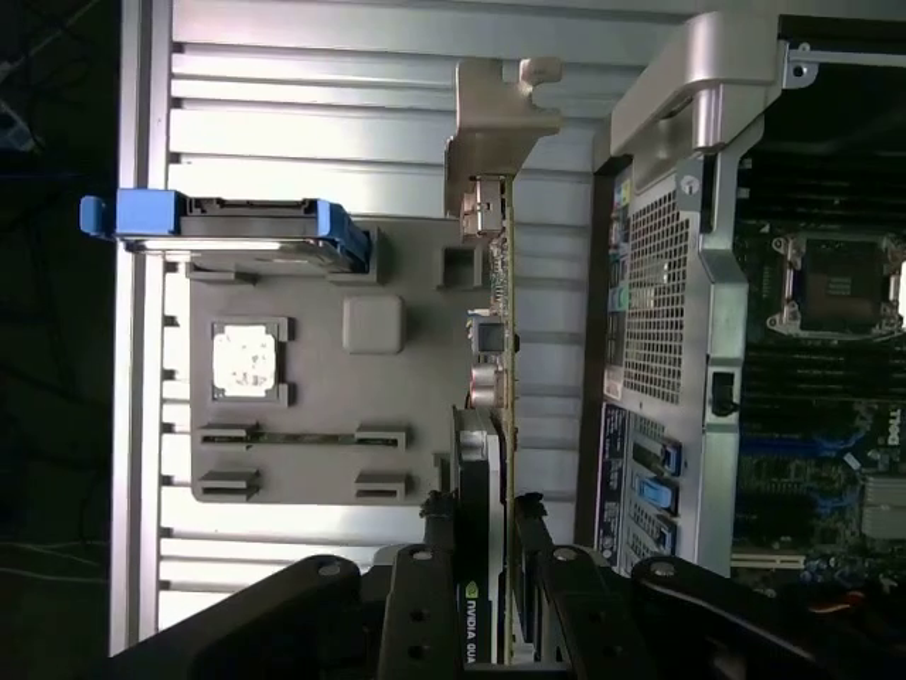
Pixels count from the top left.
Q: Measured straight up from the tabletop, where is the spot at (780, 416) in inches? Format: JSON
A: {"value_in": 0.6}
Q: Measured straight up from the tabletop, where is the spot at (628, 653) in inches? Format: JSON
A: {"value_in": 13.4}
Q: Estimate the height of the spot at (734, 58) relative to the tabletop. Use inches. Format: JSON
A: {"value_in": 6.5}
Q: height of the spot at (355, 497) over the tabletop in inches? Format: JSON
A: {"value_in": 1.0}
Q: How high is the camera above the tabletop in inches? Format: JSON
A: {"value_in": 16.3}
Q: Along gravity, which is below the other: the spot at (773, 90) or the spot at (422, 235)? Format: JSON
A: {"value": "spot at (422, 235)"}
